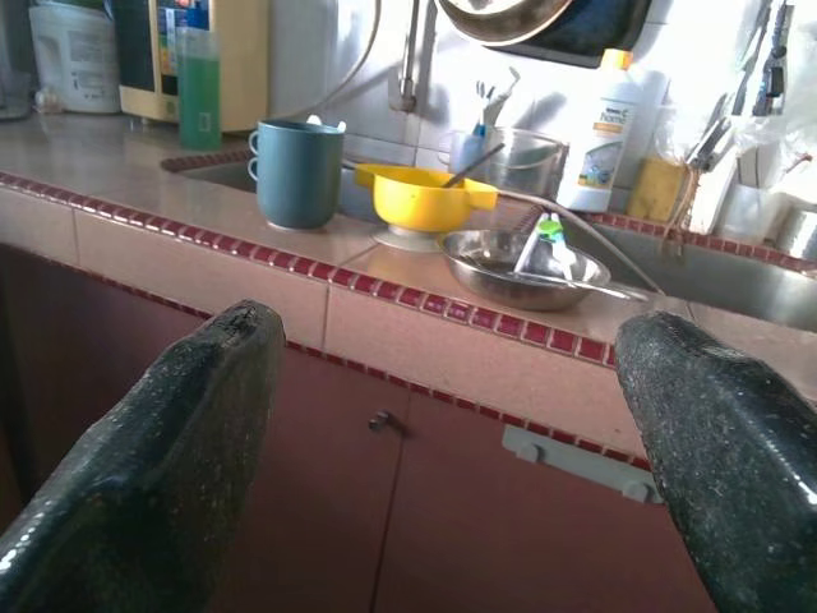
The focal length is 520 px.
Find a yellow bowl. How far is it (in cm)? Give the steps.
Position in the image: (412, 201)
Edges: (373, 193), (490, 210)
Size in pixels = √((490 − 373)² + (210 − 193)²) = 118 px
Physical size ≈ 11.4 cm
Depth = focal length × physical size ÷ size in pixels = 520 × 11.4 ÷ 118 = 50.2 cm
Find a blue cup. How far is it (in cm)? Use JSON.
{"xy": [296, 165], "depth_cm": 46.3}
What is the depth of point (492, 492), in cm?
49.6
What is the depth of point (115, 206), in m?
0.494
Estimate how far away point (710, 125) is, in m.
0.699
